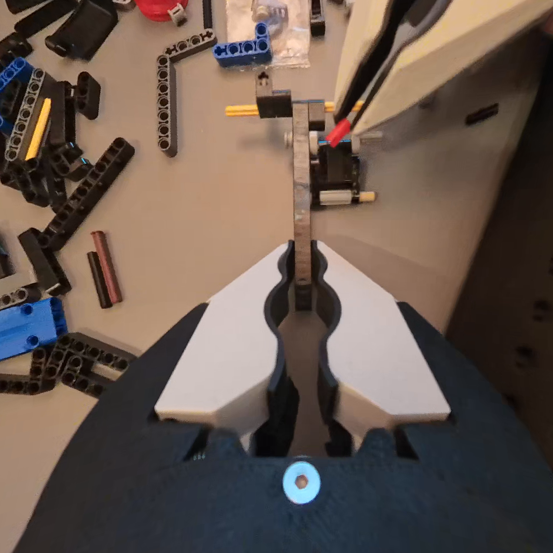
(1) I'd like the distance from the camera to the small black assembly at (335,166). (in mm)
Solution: 146 mm
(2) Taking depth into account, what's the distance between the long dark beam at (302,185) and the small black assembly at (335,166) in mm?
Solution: 22 mm
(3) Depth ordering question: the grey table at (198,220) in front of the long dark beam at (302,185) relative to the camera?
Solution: Nope
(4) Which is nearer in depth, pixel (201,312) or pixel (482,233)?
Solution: Pixel (201,312)
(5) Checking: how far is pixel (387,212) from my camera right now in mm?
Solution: 151 mm
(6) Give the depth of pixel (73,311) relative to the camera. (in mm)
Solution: 170 mm
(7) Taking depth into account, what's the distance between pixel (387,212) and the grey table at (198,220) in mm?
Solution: 100 mm
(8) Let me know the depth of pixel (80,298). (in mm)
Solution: 170 mm
